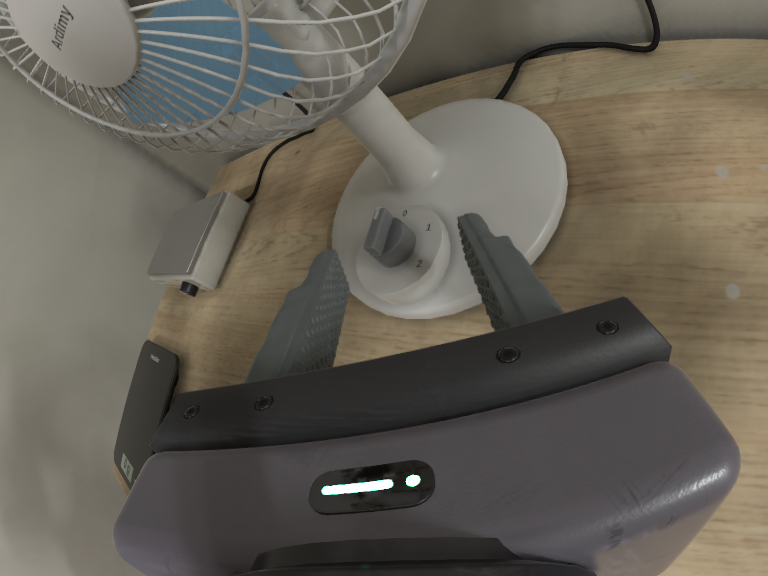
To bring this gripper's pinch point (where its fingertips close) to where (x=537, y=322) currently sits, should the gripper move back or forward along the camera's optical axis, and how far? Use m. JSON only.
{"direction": "back", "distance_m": 0.113}

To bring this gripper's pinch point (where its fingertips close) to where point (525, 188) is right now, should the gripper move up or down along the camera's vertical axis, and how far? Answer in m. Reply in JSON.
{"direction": "up", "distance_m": 0.049}

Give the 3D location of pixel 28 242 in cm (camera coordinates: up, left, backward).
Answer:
(9.1, 71.4, -51.6)

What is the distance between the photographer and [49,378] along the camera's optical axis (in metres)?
0.552

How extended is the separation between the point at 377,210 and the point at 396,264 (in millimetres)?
37

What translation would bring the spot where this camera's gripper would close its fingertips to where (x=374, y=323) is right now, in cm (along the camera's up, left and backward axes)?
(-4.4, 1.6, -10.3)

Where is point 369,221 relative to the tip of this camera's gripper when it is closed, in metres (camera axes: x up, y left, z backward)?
(0.035, 0.020, -0.108)

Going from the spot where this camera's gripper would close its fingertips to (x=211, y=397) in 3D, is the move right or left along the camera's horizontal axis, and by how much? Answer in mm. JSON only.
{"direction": "left", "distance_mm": 50}

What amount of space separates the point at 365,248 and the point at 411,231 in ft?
0.111

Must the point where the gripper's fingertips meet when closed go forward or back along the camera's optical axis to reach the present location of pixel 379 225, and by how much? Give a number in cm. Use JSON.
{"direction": "forward", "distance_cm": 4.9}

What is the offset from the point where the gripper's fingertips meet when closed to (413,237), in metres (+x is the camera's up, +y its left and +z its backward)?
(0.016, -0.011, -0.059)

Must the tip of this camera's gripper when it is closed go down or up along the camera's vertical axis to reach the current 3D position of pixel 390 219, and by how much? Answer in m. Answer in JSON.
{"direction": "up", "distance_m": 0.028}

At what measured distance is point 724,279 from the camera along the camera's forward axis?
0.496ft

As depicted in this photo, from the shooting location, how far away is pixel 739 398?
126 mm

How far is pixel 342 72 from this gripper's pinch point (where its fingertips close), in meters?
0.109

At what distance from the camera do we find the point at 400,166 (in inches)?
9.70

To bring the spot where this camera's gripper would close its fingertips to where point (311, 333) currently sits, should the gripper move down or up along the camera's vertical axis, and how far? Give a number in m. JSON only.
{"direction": "down", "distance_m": 0.032}

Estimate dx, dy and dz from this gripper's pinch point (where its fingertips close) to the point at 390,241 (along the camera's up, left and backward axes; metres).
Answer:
(0.013, 0.004, -0.053)

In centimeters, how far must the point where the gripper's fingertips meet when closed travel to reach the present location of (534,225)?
9.6

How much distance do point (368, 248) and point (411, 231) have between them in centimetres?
3.3
